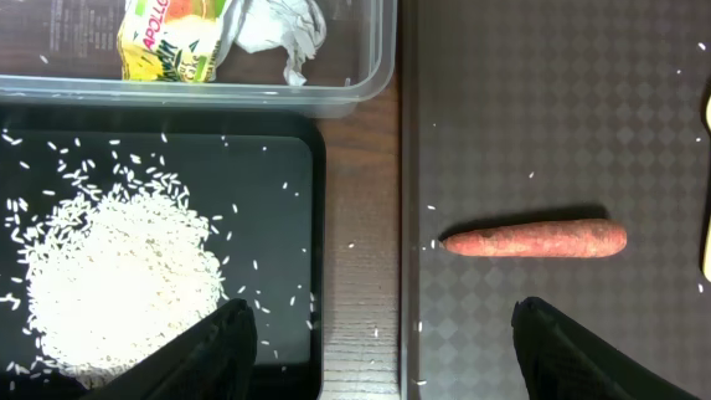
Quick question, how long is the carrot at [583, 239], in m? 0.124m or so.
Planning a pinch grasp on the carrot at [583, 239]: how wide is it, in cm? 2.3cm wide.
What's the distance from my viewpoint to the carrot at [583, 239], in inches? About 10.8in.
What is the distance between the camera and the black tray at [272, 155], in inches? Maybe 10.9in.
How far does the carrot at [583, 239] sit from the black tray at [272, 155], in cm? That's roughly 22.1cm.
